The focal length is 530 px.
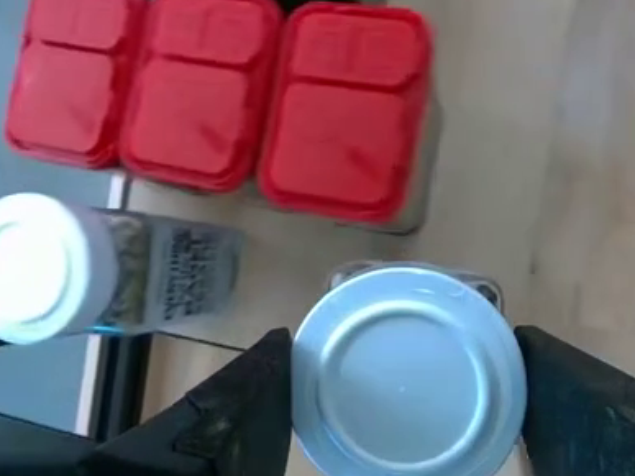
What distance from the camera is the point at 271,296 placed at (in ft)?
0.823

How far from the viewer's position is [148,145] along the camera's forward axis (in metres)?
0.180

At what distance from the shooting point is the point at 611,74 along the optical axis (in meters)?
0.252

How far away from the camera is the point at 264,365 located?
8.5cm

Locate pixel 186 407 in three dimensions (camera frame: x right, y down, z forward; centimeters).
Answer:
(-1.7, 2.2, 6.8)

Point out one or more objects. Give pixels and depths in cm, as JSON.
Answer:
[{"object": "white-lidded jar", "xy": [45, 266], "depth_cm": 15.6}, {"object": "round silver-lidded jar", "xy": [407, 388], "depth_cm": 9.1}]

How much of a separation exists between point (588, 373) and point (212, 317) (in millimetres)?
183

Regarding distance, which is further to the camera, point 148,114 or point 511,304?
point 511,304

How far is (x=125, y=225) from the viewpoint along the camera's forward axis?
0.177 meters

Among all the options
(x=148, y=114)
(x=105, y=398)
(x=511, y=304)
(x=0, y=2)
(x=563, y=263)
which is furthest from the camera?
(x=0, y=2)

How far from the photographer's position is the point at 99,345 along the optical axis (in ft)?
1.024

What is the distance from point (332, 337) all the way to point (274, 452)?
0.026m

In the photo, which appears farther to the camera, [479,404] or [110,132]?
[110,132]

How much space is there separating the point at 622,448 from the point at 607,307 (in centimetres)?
21.4

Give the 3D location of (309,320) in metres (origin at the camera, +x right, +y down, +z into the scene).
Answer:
(-0.001, 0.015, 0.095)

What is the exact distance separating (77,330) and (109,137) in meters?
0.066

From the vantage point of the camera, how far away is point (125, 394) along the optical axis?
30.7 cm

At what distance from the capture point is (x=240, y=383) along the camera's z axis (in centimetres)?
7.8
